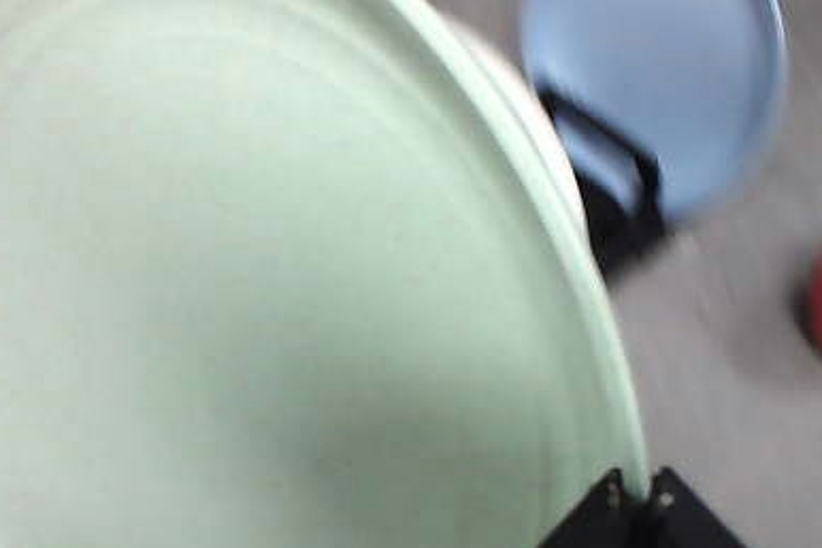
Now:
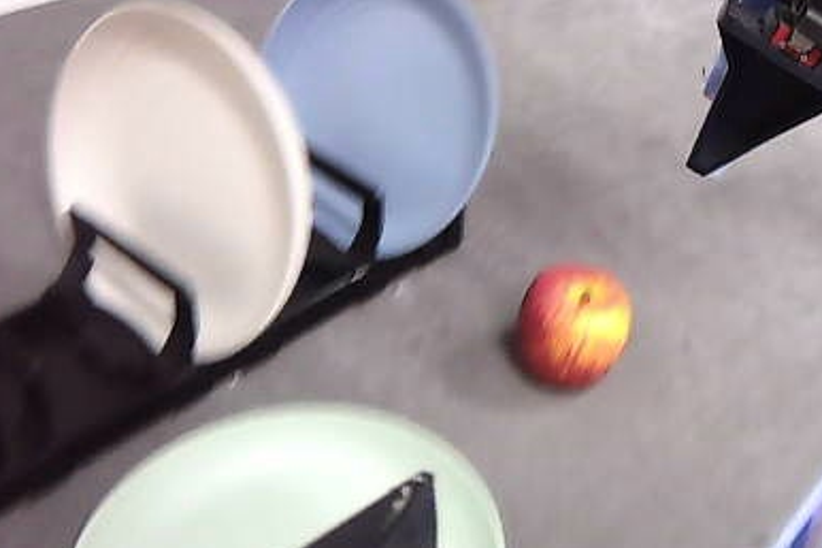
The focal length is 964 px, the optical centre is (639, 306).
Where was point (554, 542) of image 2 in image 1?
out of view
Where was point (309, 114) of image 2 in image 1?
[580, 53]
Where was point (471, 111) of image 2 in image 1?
[751, 57]
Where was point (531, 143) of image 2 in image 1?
out of view
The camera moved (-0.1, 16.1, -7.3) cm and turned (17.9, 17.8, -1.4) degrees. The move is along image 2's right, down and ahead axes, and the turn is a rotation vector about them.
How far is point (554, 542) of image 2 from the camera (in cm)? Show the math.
In image 1: out of view, so can't triangulate
Depth by eye ≈ 53.5 cm
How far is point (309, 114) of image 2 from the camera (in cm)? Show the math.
In image 1: (580, 53)
Lens distortion: small
With the camera's turn undone = (580, 53) rotated by (-17.9, -17.8, 1.4) degrees = (271, 350)
Disparity in y = 350 - 114 = 236 px
Pixels from centre = 350 - 306 = 44 px
Depth = (focal length * move down - pixels from centre * move ahead) / disparity = (964 * 16.1 - 44 * (-7.3)) / 236 = (15520.4 - (-321.2)) / 236 = 15841.6 / 236 = 67.1 cm
